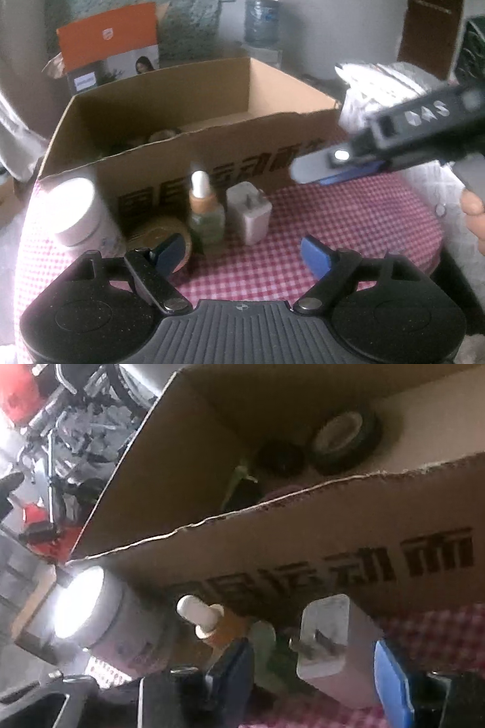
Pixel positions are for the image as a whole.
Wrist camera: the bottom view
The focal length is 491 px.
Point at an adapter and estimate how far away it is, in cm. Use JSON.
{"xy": [338, 655], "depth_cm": 20.4}
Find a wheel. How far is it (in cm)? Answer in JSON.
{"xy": [345, 442], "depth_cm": 34.6}
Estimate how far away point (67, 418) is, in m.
1.485
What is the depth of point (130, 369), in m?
1.287
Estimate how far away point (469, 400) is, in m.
0.318
